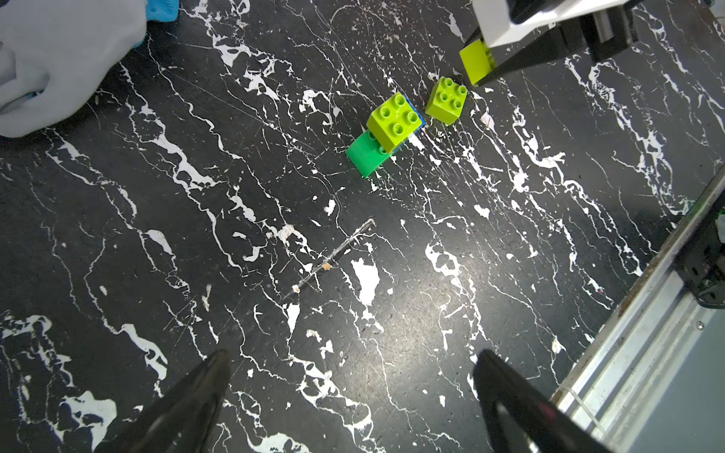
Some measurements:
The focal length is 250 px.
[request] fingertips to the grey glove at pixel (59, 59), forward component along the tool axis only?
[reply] Roughly 16.3 centimeters ahead of the tips.
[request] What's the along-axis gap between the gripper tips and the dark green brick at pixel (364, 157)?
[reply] Estimated 17.6 centimeters.
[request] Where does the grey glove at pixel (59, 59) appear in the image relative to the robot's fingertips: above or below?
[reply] The grey glove at pixel (59, 59) appears above the robot's fingertips in the image.
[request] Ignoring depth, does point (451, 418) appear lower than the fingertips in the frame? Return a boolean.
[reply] True.
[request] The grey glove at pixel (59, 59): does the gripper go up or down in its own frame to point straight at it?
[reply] The gripper should go up.
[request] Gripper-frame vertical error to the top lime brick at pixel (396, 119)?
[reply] Move 6.5 centimeters up.
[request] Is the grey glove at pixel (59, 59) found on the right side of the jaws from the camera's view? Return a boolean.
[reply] False
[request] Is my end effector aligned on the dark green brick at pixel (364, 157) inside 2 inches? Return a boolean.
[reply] True
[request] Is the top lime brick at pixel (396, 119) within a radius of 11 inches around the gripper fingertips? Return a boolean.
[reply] True
